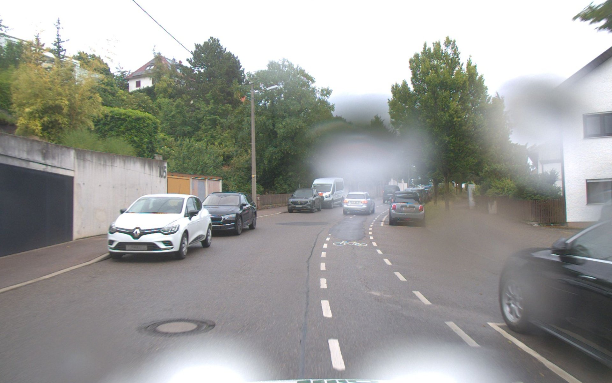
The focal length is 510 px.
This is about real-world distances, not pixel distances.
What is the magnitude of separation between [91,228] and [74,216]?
3.59 ft

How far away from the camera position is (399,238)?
1904 centimetres

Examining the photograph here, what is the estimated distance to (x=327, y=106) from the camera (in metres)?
48.8

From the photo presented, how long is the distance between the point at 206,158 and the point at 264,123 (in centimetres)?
854

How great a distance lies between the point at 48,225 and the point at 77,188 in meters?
1.73

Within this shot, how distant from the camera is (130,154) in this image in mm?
21499

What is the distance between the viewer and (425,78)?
25.0 m

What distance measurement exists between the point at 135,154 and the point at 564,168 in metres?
18.5

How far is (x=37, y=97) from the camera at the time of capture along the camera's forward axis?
713 inches

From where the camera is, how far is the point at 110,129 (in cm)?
2296

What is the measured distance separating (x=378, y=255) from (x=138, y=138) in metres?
13.5

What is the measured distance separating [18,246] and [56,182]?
2.27 metres

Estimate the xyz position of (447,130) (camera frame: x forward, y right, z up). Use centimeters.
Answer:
(2447, 647, 263)

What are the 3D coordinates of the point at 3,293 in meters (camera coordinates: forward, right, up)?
(8.11, -4.84, -1.58)

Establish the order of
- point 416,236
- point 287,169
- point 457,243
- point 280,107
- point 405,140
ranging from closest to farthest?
point 457,243 → point 416,236 → point 405,140 → point 280,107 → point 287,169

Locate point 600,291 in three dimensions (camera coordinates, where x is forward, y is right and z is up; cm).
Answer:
(436, 245, -83)

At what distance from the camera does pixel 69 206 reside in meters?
15.2

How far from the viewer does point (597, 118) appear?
21.8 meters

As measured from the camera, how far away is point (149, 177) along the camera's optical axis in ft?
69.8

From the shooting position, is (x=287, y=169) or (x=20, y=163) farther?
(x=287, y=169)

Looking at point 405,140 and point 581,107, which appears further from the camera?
point 405,140

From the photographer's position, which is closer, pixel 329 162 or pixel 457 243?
pixel 457 243

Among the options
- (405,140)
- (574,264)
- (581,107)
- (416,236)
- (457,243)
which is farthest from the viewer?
(405,140)
